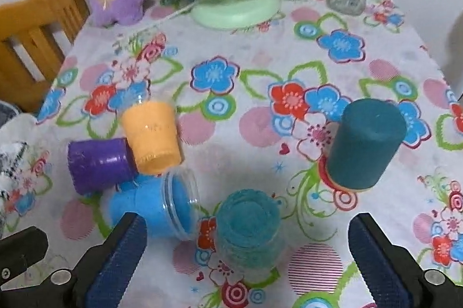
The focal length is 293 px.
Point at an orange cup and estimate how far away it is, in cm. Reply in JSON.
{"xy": [151, 136], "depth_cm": 31.5}
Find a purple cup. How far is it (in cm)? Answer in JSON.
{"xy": [99, 165], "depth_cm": 29.9}
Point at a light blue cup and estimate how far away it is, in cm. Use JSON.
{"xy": [159, 202], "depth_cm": 25.7}
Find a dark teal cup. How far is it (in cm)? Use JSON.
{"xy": [366, 142], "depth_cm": 24.4}
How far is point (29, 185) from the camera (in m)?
0.346
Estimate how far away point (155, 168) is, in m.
0.327
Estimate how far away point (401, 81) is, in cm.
41.2
